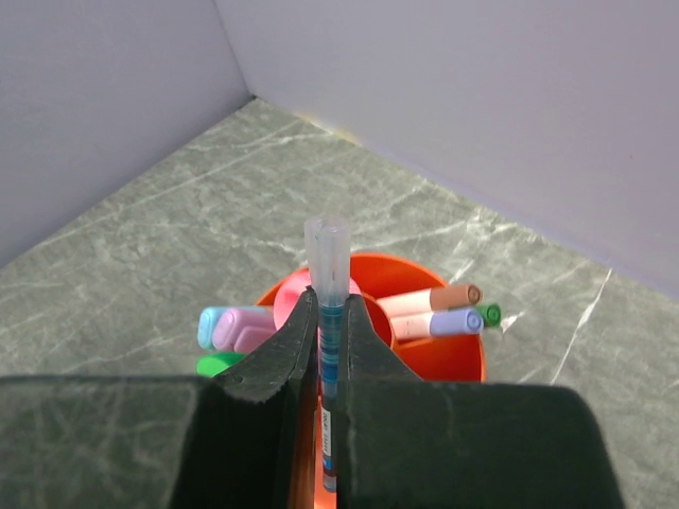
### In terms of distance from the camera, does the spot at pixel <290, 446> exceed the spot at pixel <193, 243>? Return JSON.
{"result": false}

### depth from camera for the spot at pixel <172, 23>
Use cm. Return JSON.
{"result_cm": 57.1}

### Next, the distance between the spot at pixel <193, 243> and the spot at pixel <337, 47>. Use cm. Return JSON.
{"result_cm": 26.3}

